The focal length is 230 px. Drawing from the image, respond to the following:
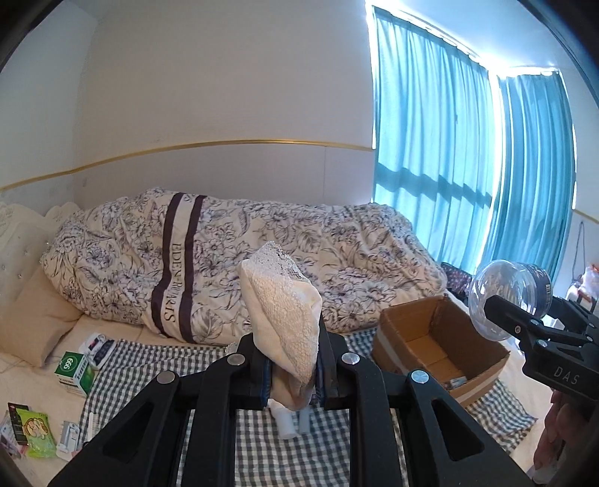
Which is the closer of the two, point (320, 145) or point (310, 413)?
point (310, 413)

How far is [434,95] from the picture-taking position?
119.2 cm

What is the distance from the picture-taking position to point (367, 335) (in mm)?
623

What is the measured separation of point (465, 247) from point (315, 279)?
195.2 centimetres

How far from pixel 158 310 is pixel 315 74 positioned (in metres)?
1.414

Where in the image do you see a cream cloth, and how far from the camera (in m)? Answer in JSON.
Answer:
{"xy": [284, 318], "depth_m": 0.086}

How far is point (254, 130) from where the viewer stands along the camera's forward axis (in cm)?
114.1

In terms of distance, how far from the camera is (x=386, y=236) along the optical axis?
830 millimetres

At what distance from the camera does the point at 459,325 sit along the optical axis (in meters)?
0.465

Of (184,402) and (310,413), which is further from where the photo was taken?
(310,413)

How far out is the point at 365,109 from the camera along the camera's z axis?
45.92 inches

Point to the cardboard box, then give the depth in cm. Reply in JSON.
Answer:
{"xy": [430, 344], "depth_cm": 54.8}

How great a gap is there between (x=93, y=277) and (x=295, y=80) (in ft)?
4.512

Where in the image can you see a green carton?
(73, 368)

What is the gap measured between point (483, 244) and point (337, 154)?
189.2 cm

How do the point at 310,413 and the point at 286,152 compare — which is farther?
the point at 286,152

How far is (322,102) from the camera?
1.123m

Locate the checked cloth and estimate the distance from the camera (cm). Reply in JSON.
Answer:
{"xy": [261, 450], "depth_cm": 31.9}

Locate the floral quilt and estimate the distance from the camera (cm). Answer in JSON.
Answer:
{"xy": [223, 250], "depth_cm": 81.3}

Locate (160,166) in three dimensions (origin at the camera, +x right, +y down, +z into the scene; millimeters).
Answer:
(-748, -526, 1108)

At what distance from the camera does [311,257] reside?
2.692 ft

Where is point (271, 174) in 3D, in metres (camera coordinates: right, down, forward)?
(-0.105, -0.467, 1.244)
